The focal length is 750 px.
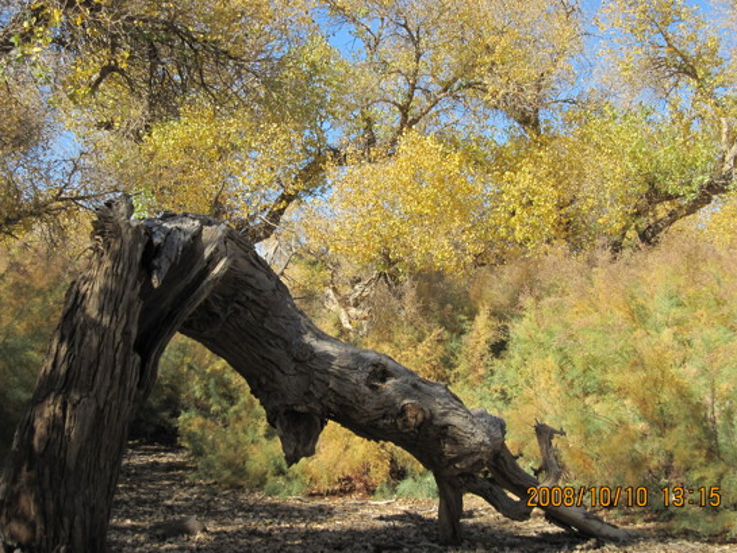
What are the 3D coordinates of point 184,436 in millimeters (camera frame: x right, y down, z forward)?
(-2303, 1998, 9401)

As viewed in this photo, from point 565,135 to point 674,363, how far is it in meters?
10.7

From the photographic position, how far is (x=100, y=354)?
13.5ft

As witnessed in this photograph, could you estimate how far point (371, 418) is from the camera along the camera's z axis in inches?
216

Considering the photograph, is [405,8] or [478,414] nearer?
[478,414]

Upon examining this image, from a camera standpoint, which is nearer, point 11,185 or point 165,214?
point 165,214

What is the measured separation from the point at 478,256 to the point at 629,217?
4.03 meters

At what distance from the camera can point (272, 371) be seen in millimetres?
5358

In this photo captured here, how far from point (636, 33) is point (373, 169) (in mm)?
8254

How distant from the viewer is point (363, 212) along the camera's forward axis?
12.3 metres

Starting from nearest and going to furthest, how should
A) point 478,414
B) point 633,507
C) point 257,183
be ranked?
point 478,414
point 633,507
point 257,183

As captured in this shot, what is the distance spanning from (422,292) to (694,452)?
6144mm

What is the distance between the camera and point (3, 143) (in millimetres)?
9991

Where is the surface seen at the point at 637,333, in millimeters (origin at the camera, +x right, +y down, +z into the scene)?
(2641, 557, 7372)

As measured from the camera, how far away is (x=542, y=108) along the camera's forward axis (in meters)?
17.0

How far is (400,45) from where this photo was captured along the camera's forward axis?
55.2ft

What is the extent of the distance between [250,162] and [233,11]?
3.01 metres

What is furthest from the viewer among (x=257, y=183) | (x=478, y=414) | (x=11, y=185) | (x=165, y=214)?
(x=257, y=183)

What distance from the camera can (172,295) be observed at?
4.56m

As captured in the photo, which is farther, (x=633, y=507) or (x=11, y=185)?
(x=11, y=185)

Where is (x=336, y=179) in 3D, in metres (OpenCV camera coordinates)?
(-0.57, -1.70, 13.10)

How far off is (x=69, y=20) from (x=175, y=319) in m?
4.57

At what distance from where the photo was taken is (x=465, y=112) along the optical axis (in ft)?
56.2
